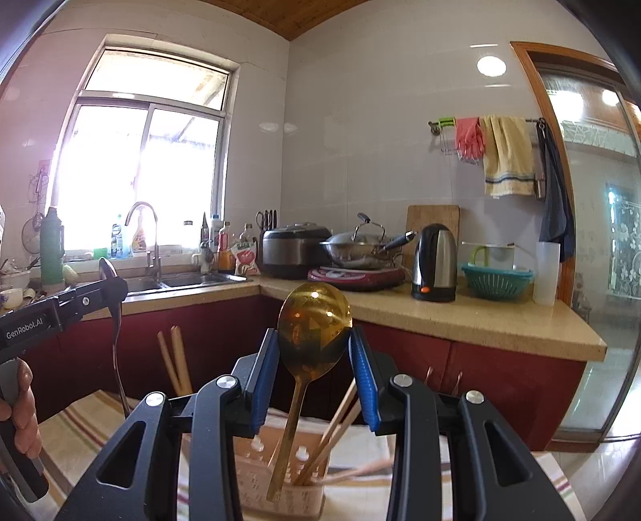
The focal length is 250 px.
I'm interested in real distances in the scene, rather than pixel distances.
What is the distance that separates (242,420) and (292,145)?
1.80m

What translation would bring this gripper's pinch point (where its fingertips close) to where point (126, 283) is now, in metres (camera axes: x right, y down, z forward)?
(-0.136, -0.030, 0.010)

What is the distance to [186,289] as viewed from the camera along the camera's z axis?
786 millimetres

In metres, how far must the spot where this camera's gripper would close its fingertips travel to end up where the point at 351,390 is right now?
0.13

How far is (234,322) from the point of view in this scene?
2.846ft

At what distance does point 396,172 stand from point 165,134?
1.37 m

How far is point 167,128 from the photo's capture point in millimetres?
1119

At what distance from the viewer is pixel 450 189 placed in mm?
922

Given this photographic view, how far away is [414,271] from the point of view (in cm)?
71.6

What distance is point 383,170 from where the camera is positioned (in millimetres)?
1142

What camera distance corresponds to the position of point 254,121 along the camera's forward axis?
1.46 meters

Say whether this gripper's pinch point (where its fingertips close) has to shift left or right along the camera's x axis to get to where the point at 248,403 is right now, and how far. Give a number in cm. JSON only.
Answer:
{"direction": "left", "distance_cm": 2.3}

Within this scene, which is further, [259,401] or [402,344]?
[402,344]

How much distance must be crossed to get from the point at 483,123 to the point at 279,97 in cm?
152.3

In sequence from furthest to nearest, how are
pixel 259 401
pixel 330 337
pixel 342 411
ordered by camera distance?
pixel 342 411, pixel 330 337, pixel 259 401

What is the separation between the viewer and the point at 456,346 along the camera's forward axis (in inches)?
18.36

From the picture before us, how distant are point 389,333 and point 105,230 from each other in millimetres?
1363

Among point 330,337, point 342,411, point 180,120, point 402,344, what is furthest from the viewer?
point 180,120

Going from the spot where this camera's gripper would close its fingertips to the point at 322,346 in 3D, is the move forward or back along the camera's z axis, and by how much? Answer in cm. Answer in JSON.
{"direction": "back", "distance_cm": 2.0}

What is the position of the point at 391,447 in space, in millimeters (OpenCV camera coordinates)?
(144, 317, 351)

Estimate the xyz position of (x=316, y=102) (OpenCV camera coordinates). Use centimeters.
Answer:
(2.7, -118.5, 139.1)

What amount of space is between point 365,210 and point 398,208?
195 mm

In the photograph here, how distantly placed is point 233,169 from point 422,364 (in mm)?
1465

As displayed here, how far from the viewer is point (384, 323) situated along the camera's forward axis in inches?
23.01

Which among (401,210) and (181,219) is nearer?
(401,210)

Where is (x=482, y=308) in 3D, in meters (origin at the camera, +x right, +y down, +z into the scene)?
(0.479, 0.095, 0.566)

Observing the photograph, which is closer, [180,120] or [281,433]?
[281,433]
